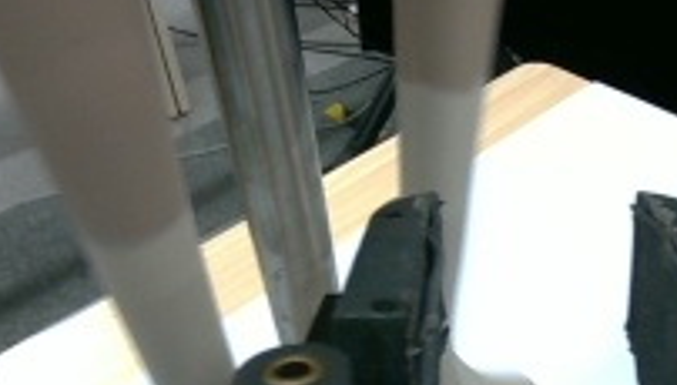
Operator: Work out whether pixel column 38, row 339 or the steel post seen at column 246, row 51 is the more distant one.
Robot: Probably pixel column 38, row 339.
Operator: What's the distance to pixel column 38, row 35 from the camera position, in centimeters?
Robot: Roughly 8.3 cm.
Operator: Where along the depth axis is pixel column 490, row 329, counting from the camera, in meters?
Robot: Its depth is about 0.417 m.
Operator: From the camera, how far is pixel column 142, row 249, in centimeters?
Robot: Close to 10.4 cm.
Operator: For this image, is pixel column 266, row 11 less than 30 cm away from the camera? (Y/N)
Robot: Y.
